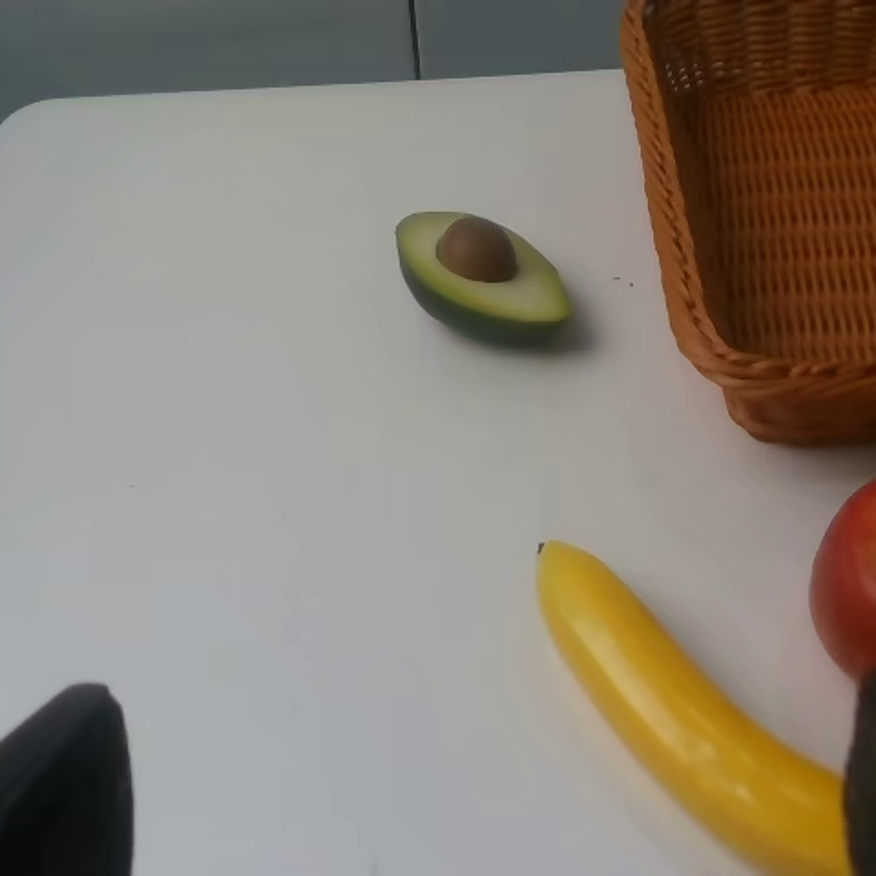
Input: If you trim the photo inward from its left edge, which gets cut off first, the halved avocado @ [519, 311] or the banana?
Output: the halved avocado
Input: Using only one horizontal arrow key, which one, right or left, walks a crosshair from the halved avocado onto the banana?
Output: right
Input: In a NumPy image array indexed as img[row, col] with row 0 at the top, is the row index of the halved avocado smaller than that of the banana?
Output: yes
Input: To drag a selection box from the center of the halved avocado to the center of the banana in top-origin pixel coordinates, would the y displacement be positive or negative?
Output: positive
